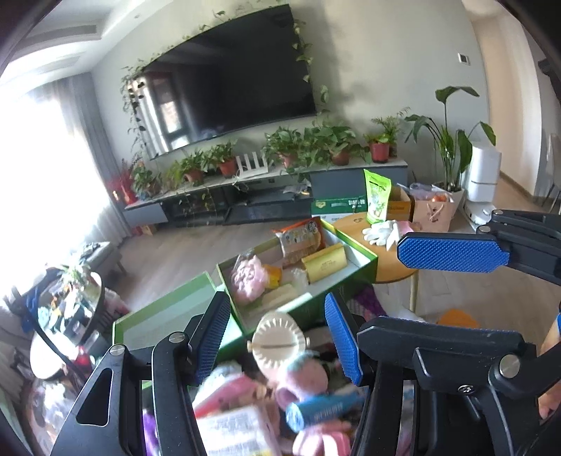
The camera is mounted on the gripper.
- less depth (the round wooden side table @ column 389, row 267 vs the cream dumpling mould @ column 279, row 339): cream dumpling mould
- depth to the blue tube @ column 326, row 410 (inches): 7
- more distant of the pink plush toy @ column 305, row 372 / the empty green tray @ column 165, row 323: empty green tray
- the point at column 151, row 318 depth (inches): 16
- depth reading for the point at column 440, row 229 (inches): 46
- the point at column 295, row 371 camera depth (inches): 8
